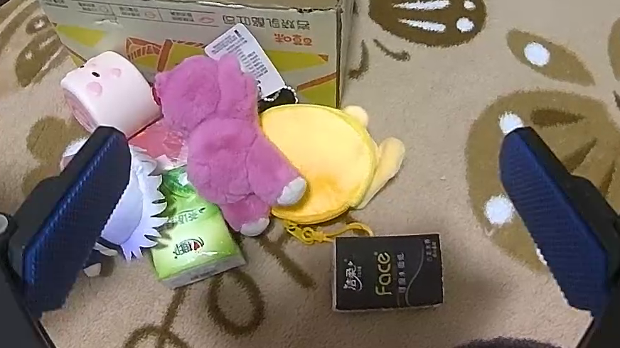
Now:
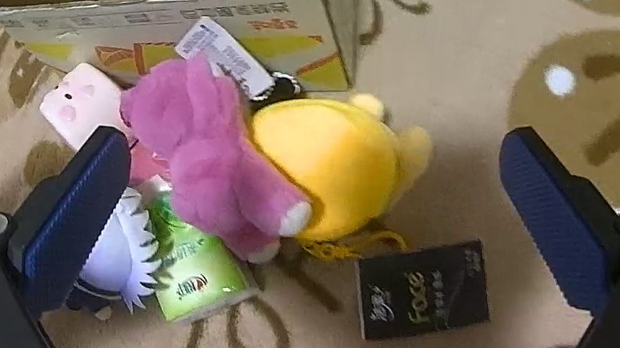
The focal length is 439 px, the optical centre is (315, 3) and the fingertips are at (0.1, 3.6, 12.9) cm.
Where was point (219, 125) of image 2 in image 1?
[242, 109]
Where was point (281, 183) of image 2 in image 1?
[285, 162]
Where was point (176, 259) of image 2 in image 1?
[177, 223]
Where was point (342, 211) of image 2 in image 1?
[326, 198]
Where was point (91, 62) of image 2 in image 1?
[118, 51]
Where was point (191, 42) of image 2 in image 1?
[222, 44]
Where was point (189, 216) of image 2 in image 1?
[201, 183]
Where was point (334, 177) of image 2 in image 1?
[324, 169]
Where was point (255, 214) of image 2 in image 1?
[261, 185]
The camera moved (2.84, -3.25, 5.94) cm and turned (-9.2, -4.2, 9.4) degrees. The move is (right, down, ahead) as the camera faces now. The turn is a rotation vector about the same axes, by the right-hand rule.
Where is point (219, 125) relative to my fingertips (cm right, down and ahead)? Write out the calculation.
In image 1: (242, 109)
Lens distortion: small
With the camera's turn undone = (242, 109) rotated by (9.2, 4.2, -9.4) degrees = (288, 44)
Parallax in y = 44 - 125 = -81 px
Pixels from centre = 44 - 3 = 41 px
Depth = (focal length × move down - pixels from centre × move ahead) / parallax = (439 × (-3.25) - 41 × 5.94) / (-81) = (-1426.75 - 243.54) / (-81) = -1670.29 / (-81) = 20.6 cm
Right of the camera ≈ -4.7 cm
Down from the camera ≈ 6.0 cm
Offset = (right, down, depth) - fingertips = (-4.7, 6.0, 20.6) - (0.1, 3.6, 12.9) = (-4.8, 2.4, 7.7) cm
Between the fingers? no
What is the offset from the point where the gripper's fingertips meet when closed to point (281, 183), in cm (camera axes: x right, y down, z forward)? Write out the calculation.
In image 1: (285, 162)
Lens distortion: small
With the camera's turn undone = (285, 162) rotated by (9.2, 4.2, -9.4) degrees = (337, 86)
Parallax in y = 86 - 183 = -97 px
Pixels from centre = 86 - 3 = 83 px
Depth = (focal length × move down - pixels from centre × move ahead) / parallax = (439 × (-3.25) - 83 × 5.94) / (-97) = (-1426.75 - 493.02) / (-97) = -1919.77 / (-97) = 19.8 cm
Right of the camera ≈ -1.7 cm
Down from the camera ≈ 8.6 cm
Offset = (right, down, depth) - fingertips = (-1.7, 8.6, 19.8) - (0.1, 3.6, 12.9) = (-1.8, 5.0, 6.9) cm
Between the fingers? no
